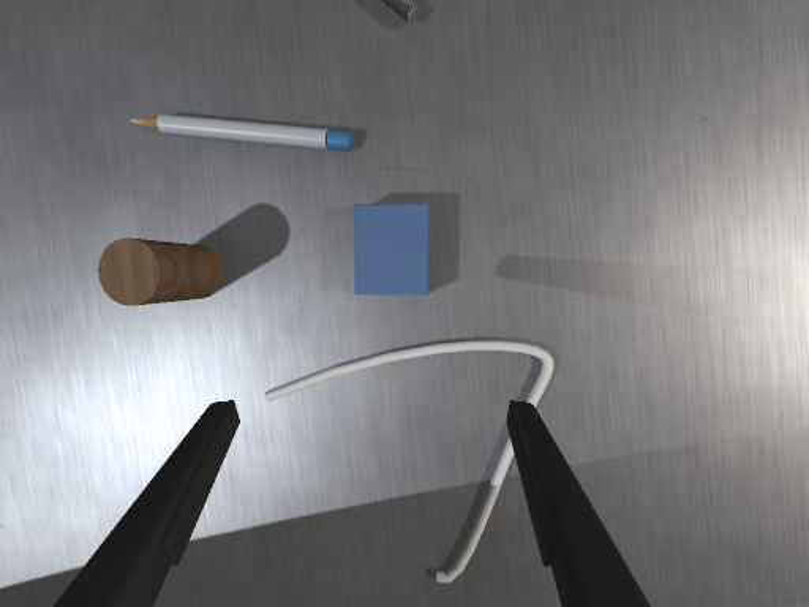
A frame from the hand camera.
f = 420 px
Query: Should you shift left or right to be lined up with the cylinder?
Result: left
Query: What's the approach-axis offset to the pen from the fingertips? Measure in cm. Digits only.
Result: 14.0
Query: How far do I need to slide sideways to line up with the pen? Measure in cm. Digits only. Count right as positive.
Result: -7.0
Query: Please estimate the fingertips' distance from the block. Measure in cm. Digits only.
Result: 9.5
